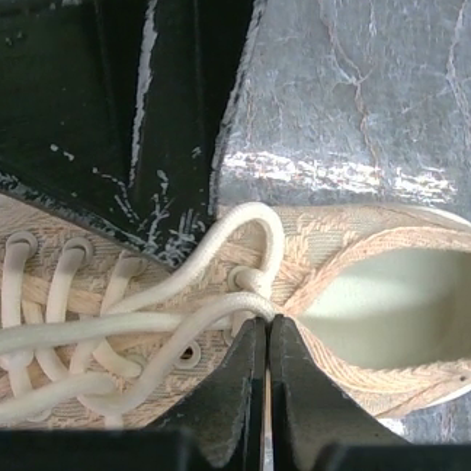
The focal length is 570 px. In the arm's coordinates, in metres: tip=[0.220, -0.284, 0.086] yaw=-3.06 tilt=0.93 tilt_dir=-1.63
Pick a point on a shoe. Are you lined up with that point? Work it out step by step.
Shoe: pixel (415, 306)
Going straight down, the gripper lands at: (235, 316)
Error right in the image ≈ 0.059 m
Error up in the image ≈ 0.004 m
Image right, in the arm's axes = (cos(yaw), sin(yaw)) = (cos(-3.06), sin(-3.06)) = (-0.997, -0.082)
Image up, in the arm's axes = (-sin(yaw), cos(yaw)) = (0.082, -0.997)
Move = error right × image right + error up × image up = 0.059 × (-0.997, -0.082) + 0.004 × (0.082, -0.997) = (-0.058, -0.009) m
New position = tip + move = (0.220, -0.284) + (-0.058, -0.009) = (0.162, -0.293) m
Distance to move = √((-0.058)² + (-0.009)²) = 0.059 m
Lined up (within 0.02 m)? 0.059 ≥ 0.02, so no
